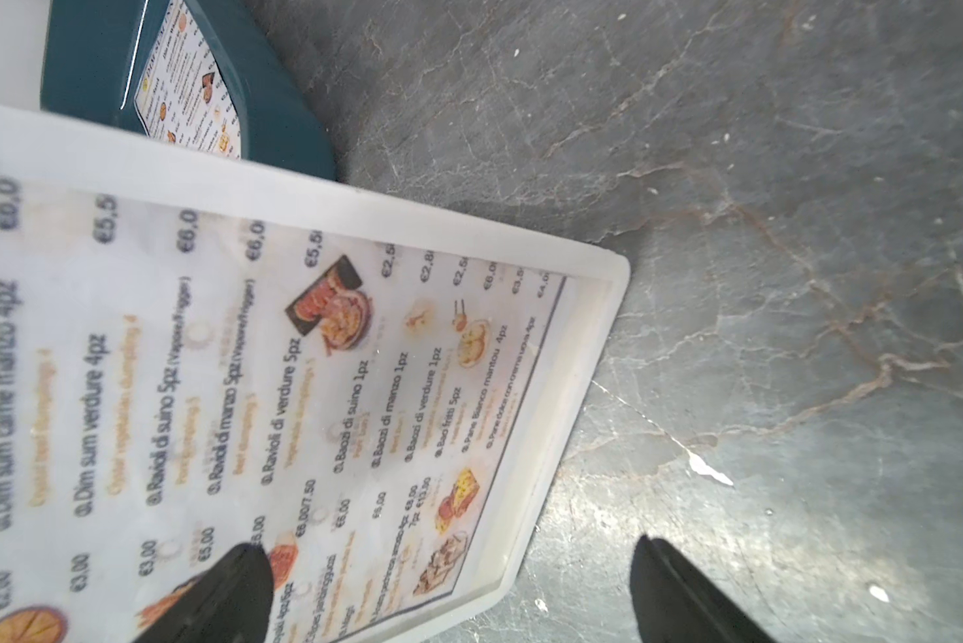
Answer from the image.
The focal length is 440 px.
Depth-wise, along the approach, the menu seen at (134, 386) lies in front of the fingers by 1.2 centimeters.
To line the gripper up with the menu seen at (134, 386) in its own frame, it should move 6.6 centimeters left and 3.4 centimeters up.
